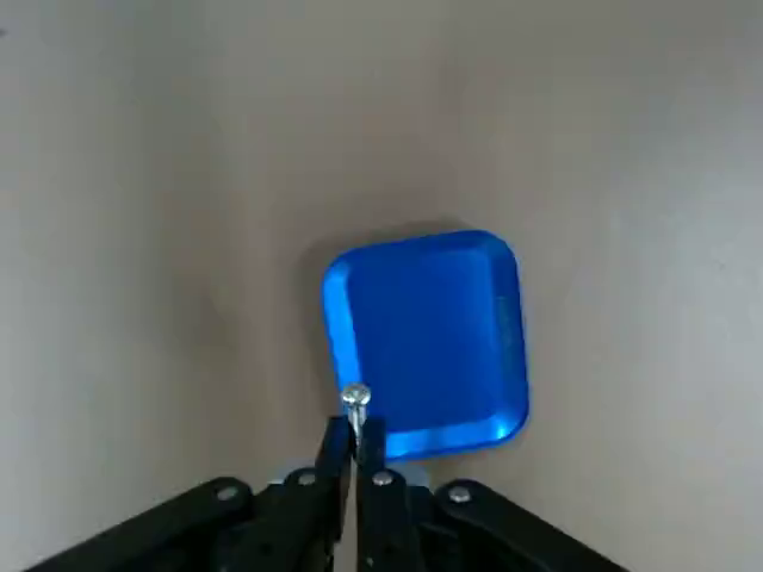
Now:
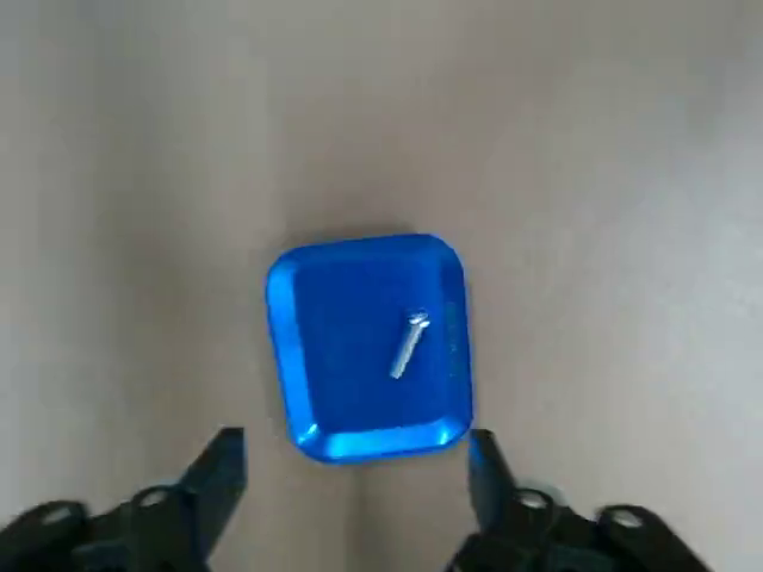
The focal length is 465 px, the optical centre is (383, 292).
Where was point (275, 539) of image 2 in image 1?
hidden
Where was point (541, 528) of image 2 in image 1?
on the gripper
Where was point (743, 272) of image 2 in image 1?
out of view
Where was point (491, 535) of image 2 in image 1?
on the gripper
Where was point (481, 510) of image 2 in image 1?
on the gripper
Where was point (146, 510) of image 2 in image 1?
on the gripper
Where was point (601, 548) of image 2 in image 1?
on the gripper
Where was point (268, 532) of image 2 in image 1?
hidden
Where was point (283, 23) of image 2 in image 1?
[327, 31]
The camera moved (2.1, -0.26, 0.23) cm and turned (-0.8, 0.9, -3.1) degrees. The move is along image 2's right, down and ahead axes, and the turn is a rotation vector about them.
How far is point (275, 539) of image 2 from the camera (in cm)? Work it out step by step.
Match in image 1: hidden, so can't triangulate
Depth ≈ 25.9 cm
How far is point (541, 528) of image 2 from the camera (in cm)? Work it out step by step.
Match in image 1: it moves with the camera, so can't triangulate
Depth ≈ 9.1 cm
